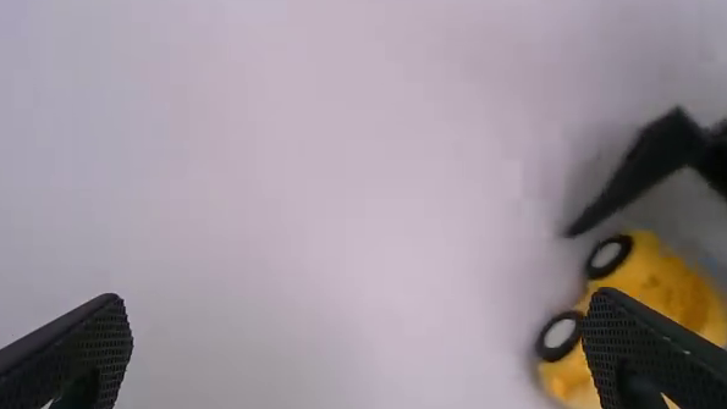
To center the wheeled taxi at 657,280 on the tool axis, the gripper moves 0.140 metres to the right and 0.081 metres down.
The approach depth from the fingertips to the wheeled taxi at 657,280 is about 0.100 metres.
